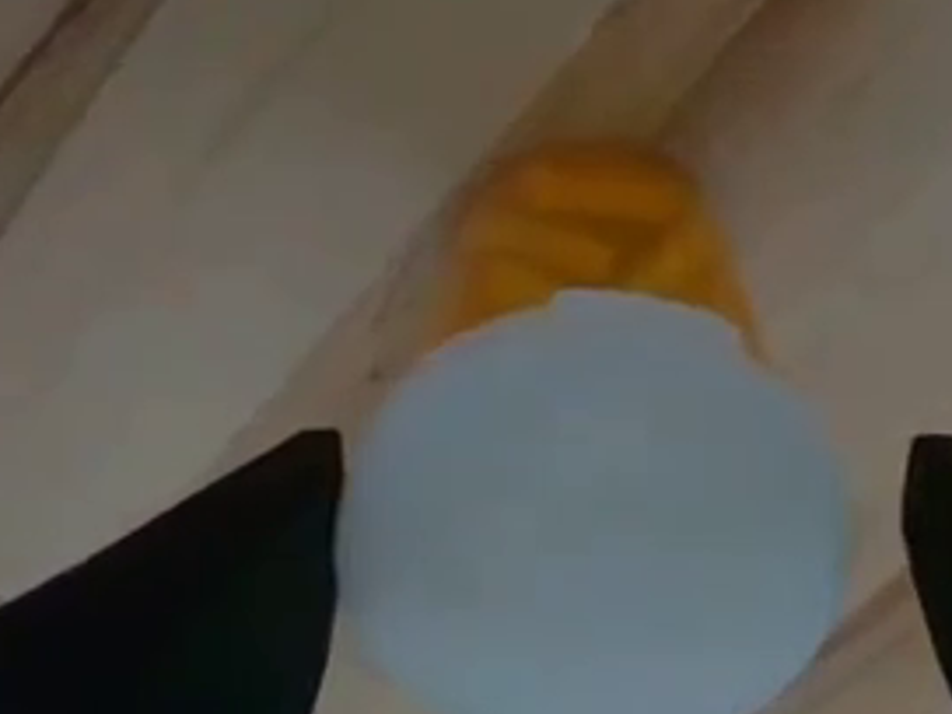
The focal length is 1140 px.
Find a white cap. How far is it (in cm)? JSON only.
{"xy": [593, 512], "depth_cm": 9.5}
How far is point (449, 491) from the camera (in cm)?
9.5
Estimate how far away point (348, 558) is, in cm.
9.7
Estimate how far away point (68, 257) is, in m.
0.16
